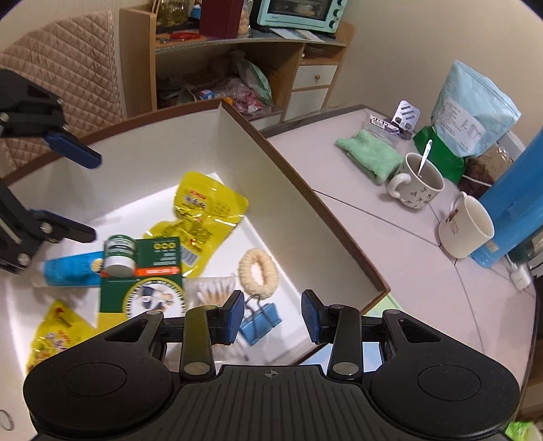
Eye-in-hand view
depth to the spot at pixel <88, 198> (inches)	9.2
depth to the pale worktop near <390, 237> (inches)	13.9
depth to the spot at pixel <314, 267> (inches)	8.8
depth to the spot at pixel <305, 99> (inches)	42.7
